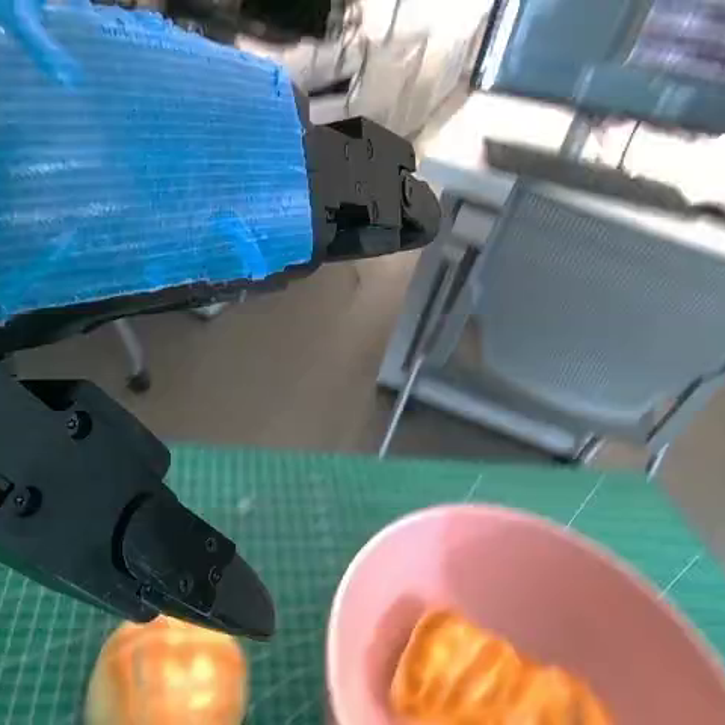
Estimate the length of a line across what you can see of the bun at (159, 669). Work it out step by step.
True span: about 7.0 cm
Opposite edges: (94, 669), (246, 669)
Span in the image = 246 - 94 = 152 px
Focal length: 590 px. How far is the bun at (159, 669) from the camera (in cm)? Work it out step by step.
Depth = focal length * true span / span in the image = 590 * 7.0 / 152 = 27.2 cm
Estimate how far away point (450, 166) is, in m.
0.925
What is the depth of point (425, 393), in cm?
142.5
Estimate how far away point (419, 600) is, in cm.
33.1
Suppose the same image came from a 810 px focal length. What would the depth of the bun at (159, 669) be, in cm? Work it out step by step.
Depth = focal length * true span / span in the image = 810 * 7.0 / 152 = 37.3 cm
